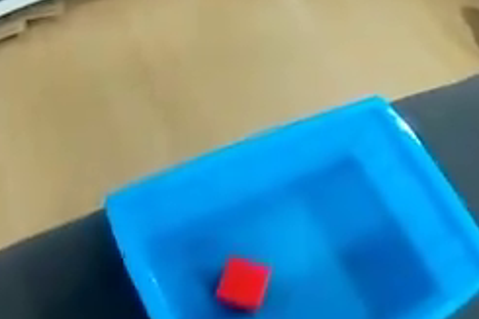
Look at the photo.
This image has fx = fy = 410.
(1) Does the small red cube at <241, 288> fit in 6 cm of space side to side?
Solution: yes
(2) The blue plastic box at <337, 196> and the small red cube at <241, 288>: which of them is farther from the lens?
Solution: The blue plastic box sits farther back.
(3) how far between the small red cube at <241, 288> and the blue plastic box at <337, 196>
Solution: That's roughly 4.9 in.
